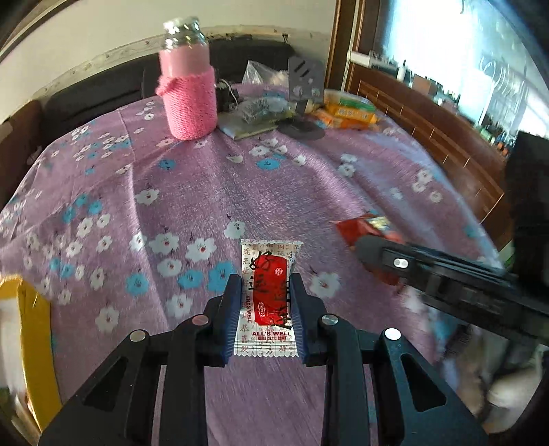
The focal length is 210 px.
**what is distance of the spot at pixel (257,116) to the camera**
0.291 metres

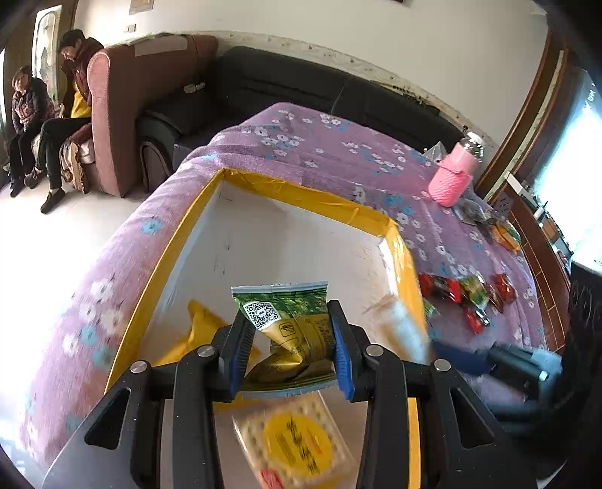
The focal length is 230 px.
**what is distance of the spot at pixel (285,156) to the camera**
0.351 metres

